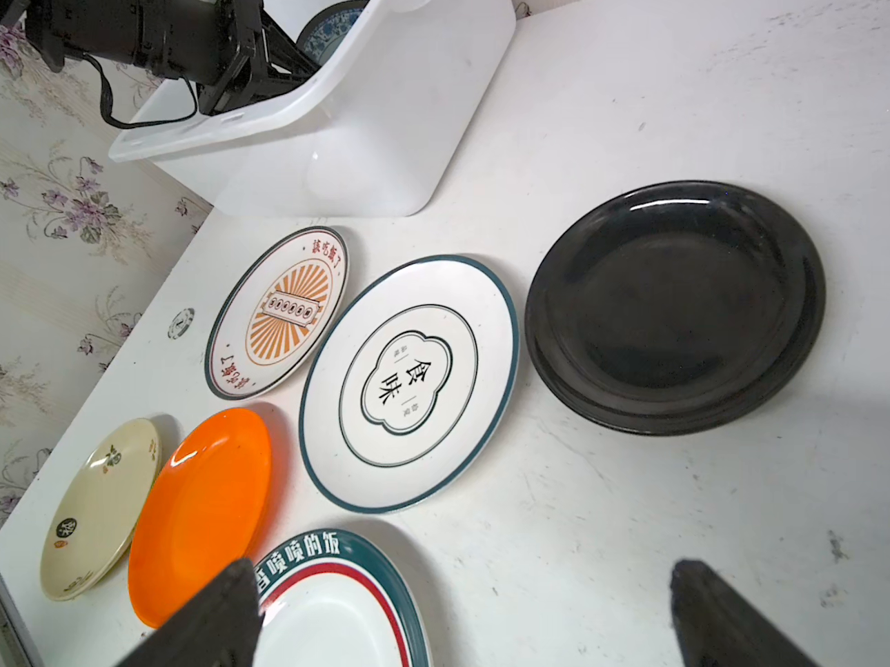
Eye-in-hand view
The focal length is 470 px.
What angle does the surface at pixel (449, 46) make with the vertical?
about 10 deg

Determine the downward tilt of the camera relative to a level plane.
about 46 deg

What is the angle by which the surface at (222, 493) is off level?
about 4 deg

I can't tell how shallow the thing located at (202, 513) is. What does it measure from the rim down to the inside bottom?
about 11 millimetres

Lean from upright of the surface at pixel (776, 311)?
about 54 deg

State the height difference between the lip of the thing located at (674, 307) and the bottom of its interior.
about 17 millimetres

